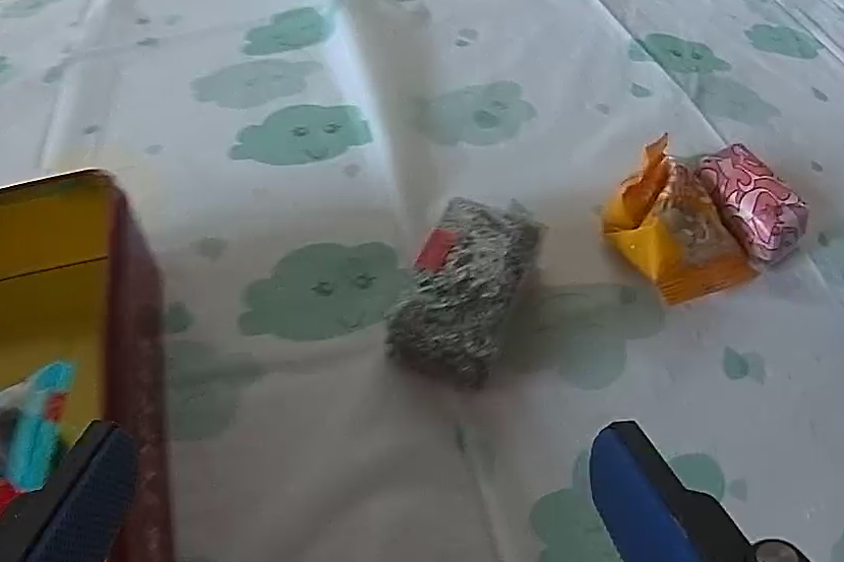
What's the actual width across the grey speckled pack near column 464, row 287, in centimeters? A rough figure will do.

4 centimeters or so.

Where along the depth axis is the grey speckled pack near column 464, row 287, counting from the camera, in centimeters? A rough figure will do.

Roughly 20 centimeters from the viewpoint.

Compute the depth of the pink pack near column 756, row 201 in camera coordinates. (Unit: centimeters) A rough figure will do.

Maybe 22 centimeters.

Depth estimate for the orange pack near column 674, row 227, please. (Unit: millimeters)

The depth is 207 millimeters.

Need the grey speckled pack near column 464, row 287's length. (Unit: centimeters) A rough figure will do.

I'd say 6 centimeters.

